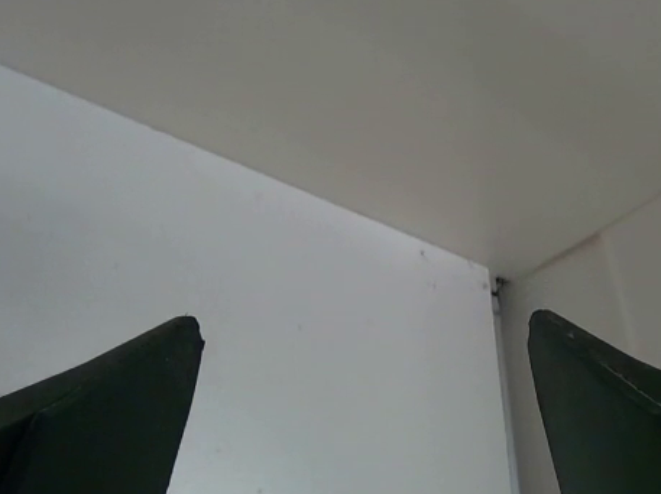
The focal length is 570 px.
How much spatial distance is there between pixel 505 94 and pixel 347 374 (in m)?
0.306

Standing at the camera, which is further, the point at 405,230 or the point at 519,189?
the point at 405,230

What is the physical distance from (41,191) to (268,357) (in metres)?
0.239

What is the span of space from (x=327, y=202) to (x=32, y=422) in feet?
1.918

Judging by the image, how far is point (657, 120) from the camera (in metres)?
0.518

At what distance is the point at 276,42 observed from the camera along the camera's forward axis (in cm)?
49.0

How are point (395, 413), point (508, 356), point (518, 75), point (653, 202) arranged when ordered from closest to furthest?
point (518, 75) → point (395, 413) → point (653, 202) → point (508, 356)

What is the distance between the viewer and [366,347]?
591 millimetres

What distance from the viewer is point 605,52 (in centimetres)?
46.5

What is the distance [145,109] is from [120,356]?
0.494m

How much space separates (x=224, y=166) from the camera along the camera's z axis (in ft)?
2.013

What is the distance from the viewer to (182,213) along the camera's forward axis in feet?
1.839

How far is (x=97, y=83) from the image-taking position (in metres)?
0.545

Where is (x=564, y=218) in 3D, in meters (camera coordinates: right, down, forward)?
(0.277, -0.033, 0.653)

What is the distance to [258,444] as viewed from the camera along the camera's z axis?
1.591 feet

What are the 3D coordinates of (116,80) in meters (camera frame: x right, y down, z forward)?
(-0.194, -0.152, 0.539)

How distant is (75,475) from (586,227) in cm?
67.0

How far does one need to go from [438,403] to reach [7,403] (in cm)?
55.4

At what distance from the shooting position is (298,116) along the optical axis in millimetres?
557

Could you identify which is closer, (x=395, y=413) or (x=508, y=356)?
(x=395, y=413)

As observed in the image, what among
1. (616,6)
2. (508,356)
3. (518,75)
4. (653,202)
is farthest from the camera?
(508,356)

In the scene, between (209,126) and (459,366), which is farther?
(459,366)

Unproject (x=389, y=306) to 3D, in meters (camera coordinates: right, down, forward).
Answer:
(0.067, 0.067, 0.633)
